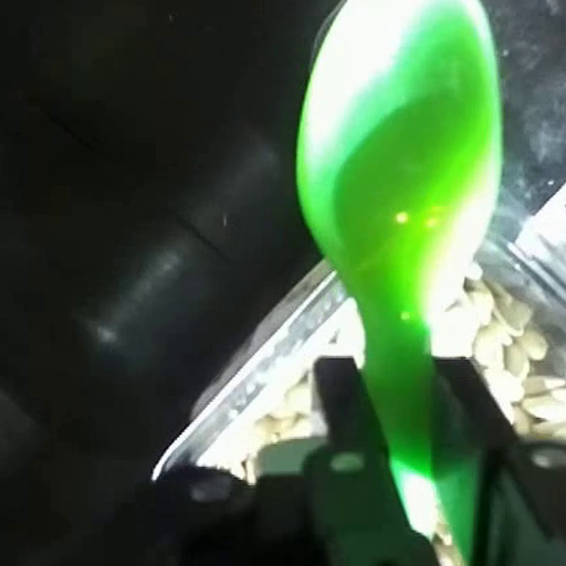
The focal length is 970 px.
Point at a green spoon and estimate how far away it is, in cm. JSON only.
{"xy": [398, 147], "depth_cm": 16.4}
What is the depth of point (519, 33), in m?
0.32
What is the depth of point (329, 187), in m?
0.17
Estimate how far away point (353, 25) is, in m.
0.16
